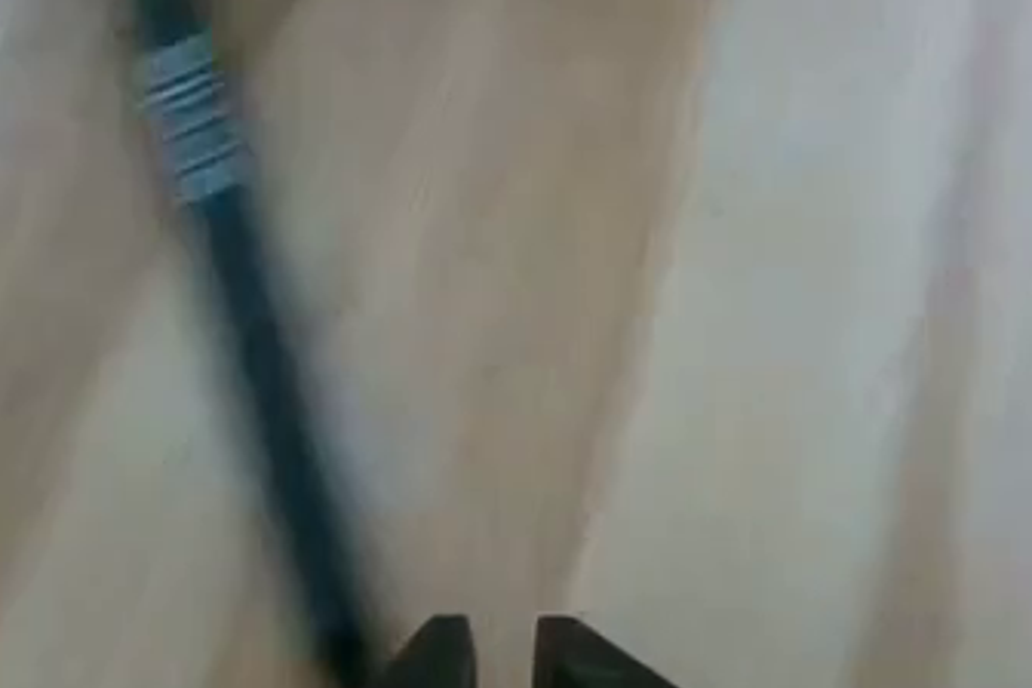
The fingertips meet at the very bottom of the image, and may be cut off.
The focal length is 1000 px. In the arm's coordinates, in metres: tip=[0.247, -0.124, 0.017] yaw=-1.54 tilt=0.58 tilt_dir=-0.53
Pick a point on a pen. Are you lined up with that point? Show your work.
Pen: at (241, 324)
Where the gripper would land: (456, 655)
Error right in the picture ~ -0.028 m
Error up in the picture ~ 0.040 m
Picture right, in the arm's axes = (cos(yaw), sin(yaw)) = (cos(-1.54), sin(-1.54)) = (0.031, -1.000)
Picture up, in the arm's axes = (-sin(yaw), cos(yaw)) = (1.000, 0.031)
Move = error right * picture right + error up * picture up = -0.028 * (0.031, -1.000) + 0.040 * (1.000, 0.031) = (0.039, 0.029) m
New position = tip + move = (0.247, -0.124) + (0.039, 0.029) = (0.286, -0.095) m
Length of the move = sqrt(0.039**2 + 0.029**2) = 0.049 m
Lined up (within 0.02 m)? 0.049 >= 0.02, so no
